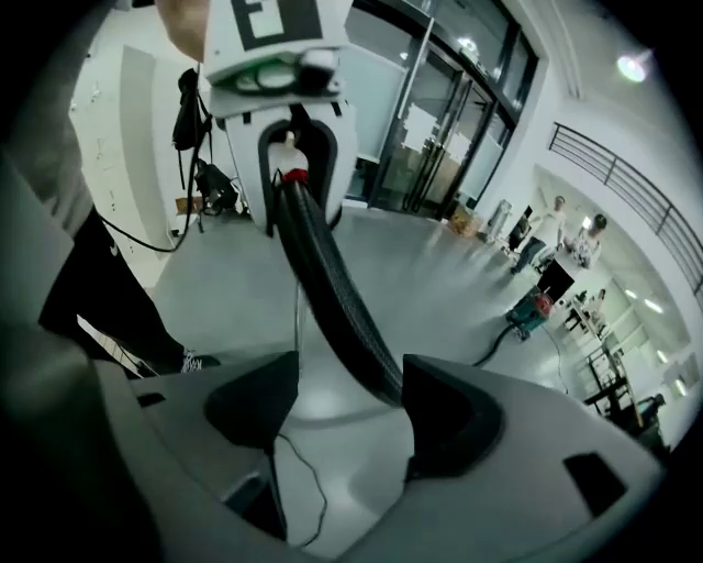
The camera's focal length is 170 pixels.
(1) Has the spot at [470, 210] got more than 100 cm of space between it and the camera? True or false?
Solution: True
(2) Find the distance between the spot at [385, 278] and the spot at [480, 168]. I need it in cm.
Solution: 337
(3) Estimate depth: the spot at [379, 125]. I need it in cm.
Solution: 164
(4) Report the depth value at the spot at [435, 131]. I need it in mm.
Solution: 1778
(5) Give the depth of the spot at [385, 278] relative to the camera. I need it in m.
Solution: 1.35
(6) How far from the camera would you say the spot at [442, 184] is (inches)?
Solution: 98
